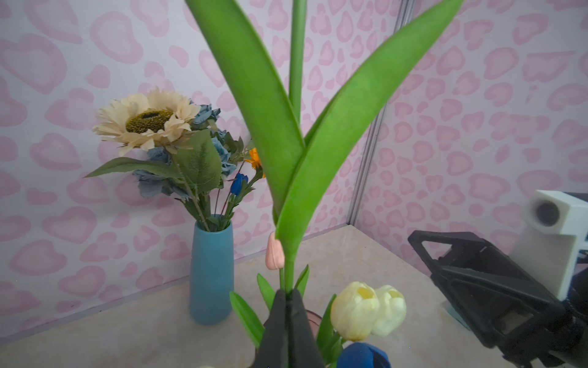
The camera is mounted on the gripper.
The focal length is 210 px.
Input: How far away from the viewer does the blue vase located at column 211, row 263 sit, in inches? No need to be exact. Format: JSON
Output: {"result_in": 16}
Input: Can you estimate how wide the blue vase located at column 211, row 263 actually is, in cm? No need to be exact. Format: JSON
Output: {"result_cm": 9}
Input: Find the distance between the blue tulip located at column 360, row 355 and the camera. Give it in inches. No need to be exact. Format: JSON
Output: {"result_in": 5}
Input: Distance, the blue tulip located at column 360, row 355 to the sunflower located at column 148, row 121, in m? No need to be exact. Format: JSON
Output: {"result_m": 0.27}
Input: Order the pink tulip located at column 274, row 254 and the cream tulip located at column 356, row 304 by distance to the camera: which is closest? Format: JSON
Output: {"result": "cream tulip"}
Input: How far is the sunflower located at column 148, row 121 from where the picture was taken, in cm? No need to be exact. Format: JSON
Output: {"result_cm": 22}
